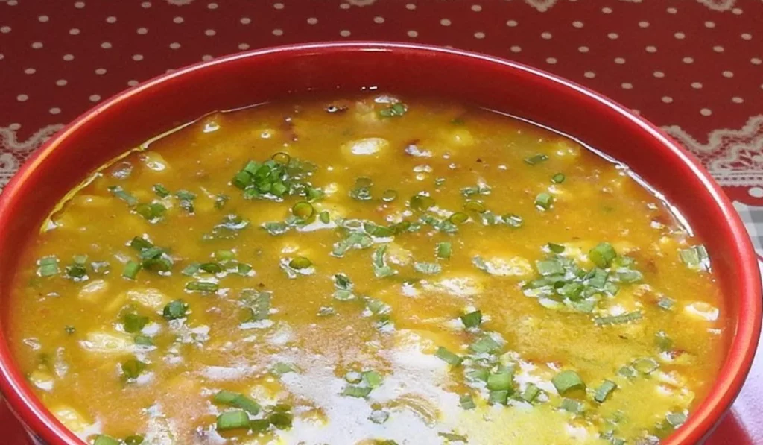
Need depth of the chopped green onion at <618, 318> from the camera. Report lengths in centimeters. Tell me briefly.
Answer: I'd estimate 42.6 centimeters.
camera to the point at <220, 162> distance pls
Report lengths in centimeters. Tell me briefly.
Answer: Its depth is about 47.1 centimeters.
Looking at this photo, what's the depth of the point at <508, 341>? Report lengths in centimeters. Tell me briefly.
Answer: Maybe 41.8 centimeters.
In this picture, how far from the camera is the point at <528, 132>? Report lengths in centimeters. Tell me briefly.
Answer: Maybe 48.6 centimeters.
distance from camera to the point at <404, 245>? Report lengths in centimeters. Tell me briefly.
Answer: Close to 44.4 centimeters.
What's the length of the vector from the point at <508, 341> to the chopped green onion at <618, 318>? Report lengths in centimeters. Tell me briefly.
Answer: Estimated: 3.2 centimeters.
